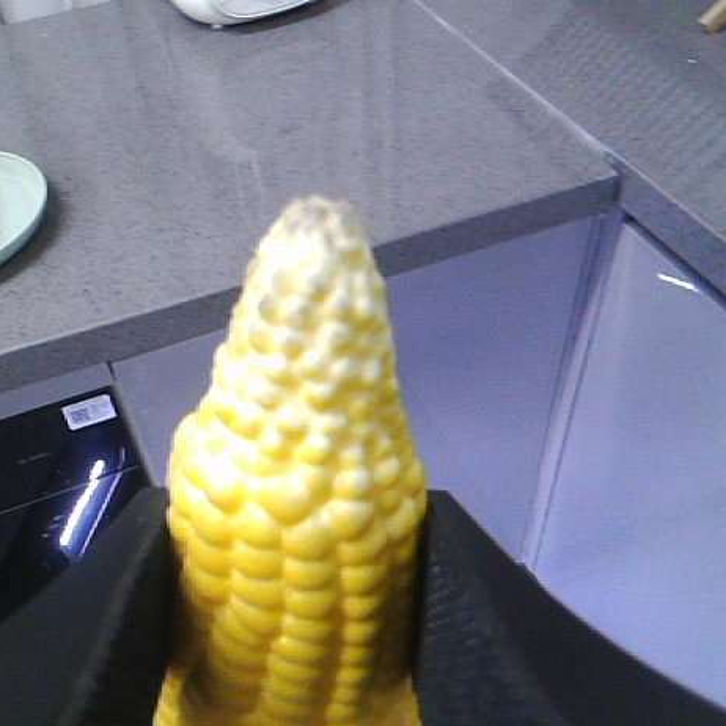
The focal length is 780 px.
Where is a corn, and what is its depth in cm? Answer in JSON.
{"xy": [296, 475], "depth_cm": 10.2}
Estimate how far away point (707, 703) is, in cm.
6.8
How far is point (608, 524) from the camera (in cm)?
90.1
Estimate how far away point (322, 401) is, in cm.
10.2
